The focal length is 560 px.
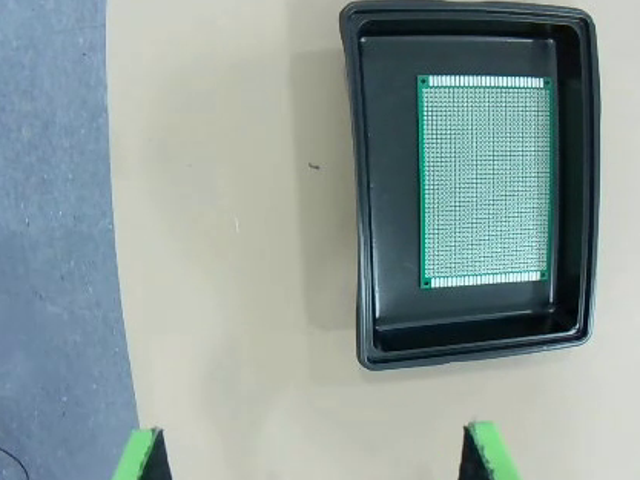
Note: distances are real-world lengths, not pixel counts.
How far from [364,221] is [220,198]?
0.081 m

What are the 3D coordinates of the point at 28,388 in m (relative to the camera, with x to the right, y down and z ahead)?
(-0.740, 0.370, 1.230)

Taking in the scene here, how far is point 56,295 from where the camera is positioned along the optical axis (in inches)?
46.58

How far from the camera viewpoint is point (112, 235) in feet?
3.821

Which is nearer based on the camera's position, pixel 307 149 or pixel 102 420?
pixel 307 149

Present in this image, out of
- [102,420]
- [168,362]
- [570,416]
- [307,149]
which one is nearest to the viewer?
[307,149]

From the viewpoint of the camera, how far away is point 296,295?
31.1cm

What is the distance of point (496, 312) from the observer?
31.8 centimetres

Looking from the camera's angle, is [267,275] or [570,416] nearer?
[267,275]

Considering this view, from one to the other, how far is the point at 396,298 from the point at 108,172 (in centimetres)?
97.7

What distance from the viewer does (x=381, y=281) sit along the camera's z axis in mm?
310

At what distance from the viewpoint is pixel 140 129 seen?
286 mm

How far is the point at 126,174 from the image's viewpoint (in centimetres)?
29.1

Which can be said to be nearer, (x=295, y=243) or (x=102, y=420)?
(x=295, y=243)

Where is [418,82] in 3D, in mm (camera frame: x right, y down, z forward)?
(53, -86, 287)

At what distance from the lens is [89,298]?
3.897ft

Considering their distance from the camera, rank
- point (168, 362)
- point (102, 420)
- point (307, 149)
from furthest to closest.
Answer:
point (102, 420)
point (168, 362)
point (307, 149)

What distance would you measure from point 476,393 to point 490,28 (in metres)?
0.219

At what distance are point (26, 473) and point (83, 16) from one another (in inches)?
46.95

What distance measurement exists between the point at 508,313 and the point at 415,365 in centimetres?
7.1

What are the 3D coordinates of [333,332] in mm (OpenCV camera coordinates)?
(8, 53, 317)

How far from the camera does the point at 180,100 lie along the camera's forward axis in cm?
28.4

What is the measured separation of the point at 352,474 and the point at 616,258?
222 mm
